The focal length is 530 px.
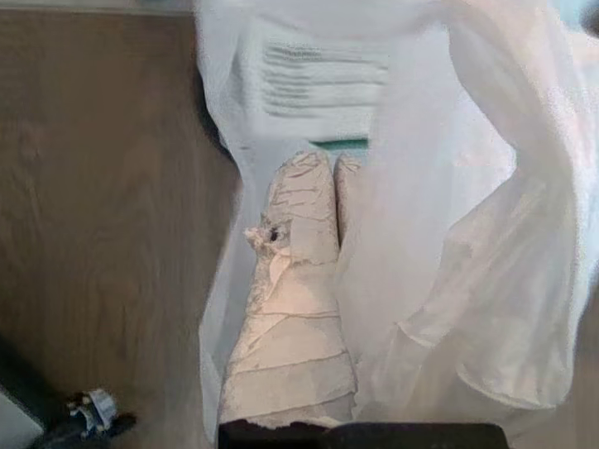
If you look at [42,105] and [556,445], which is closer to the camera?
[42,105]

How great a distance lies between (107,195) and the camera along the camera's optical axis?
0.62m

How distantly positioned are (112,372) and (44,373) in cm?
7.6

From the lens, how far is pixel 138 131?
635 mm

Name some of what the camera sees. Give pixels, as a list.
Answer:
- trash bag (455, 216)

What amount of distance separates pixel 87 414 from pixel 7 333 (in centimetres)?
26.2

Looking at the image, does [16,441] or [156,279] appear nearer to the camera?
[16,441]

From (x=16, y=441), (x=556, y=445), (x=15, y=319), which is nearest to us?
(x=16, y=441)

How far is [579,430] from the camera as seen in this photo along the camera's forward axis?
2.457ft

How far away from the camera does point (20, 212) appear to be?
0.61 metres

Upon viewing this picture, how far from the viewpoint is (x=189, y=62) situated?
0.65m

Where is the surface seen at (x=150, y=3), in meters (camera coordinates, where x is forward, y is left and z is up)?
(0.642, 0.184, 0.272)

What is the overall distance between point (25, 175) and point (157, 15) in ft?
0.82

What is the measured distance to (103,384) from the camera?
0.62 metres

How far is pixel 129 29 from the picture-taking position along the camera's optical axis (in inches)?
25.11

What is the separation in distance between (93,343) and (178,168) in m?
0.23

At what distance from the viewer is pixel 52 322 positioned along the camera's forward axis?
0.61 metres

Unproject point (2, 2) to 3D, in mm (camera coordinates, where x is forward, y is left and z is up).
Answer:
(610, 353, 264)
